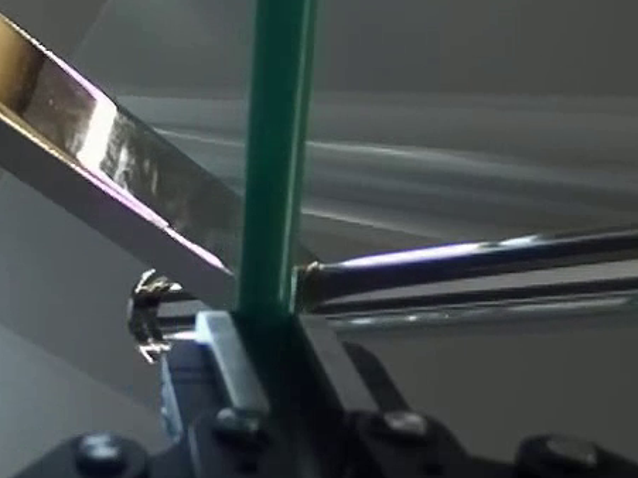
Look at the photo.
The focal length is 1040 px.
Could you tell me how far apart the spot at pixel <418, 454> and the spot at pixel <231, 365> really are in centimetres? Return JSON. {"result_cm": 3.4}
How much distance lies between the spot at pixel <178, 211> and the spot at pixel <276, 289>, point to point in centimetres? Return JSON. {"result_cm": 13.1}
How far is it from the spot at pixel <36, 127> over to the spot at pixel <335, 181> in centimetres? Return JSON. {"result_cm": 186.6}
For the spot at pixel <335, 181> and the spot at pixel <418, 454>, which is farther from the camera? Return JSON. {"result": "spot at pixel <335, 181>"}
